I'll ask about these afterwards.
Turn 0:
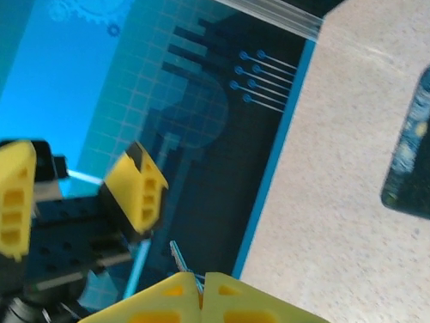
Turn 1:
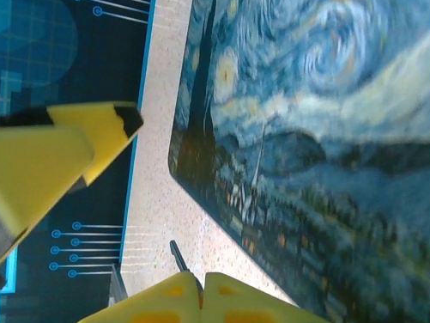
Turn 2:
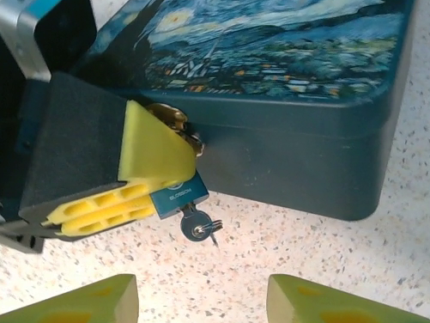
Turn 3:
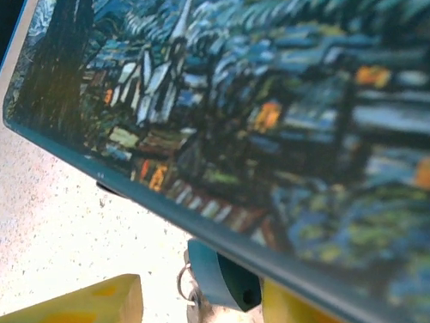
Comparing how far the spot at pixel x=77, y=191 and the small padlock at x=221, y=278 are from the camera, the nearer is the small padlock at x=221, y=278.
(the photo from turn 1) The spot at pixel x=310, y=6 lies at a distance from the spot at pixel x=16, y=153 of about 0.10 m.
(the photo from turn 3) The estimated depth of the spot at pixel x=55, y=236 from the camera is 0.23 m.
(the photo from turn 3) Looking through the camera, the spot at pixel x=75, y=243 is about 0.21 m away.
